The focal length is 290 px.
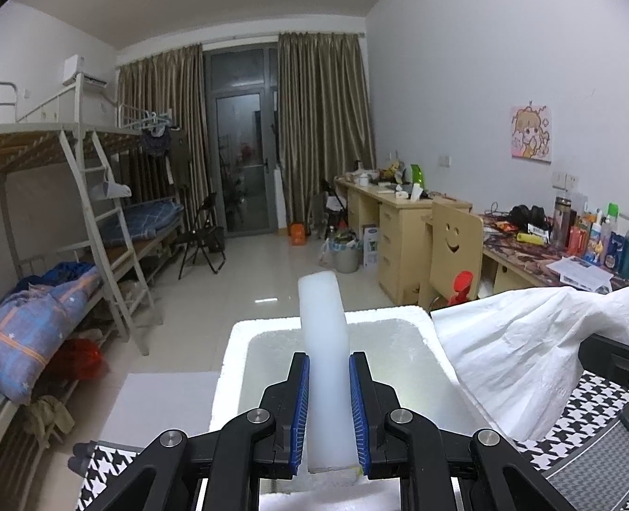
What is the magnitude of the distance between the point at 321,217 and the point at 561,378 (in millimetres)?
3221

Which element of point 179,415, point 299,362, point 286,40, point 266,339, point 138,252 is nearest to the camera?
point 299,362

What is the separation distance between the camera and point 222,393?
166 millimetres

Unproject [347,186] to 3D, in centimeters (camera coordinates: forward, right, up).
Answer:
(289.4, 33.4, 70.9)

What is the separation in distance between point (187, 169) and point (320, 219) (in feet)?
5.72

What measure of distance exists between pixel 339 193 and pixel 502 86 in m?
2.29

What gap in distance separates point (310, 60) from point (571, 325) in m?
3.88

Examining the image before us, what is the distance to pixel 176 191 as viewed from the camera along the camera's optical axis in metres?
3.13

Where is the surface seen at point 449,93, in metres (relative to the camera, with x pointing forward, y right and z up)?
(1.742, 0.975, 1.244)

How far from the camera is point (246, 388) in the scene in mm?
180

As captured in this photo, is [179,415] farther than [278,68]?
No

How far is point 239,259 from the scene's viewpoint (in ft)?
9.90

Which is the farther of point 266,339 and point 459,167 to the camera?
point 459,167

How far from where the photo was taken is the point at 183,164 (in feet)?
10.02

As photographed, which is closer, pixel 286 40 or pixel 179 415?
pixel 179 415

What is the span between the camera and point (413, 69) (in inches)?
85.23

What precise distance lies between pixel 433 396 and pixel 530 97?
162.9cm

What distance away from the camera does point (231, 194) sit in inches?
143.97

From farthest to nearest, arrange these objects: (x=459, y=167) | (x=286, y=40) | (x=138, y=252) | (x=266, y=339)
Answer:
(x=286, y=40) > (x=138, y=252) > (x=459, y=167) > (x=266, y=339)

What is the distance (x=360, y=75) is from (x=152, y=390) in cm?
391.6

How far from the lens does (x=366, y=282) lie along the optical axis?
2.35 m

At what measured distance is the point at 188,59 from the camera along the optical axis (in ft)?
9.13

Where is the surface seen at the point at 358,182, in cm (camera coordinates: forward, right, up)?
(261.7, 40.3, 68.6)
